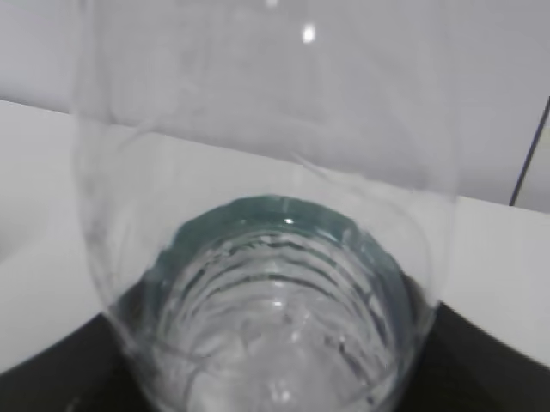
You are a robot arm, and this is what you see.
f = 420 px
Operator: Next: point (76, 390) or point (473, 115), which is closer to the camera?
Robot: Point (76, 390)
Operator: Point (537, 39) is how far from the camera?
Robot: 26.3 centimeters
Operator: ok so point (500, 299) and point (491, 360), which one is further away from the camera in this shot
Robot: Point (500, 299)
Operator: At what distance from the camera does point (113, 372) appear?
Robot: 7.0 centimeters
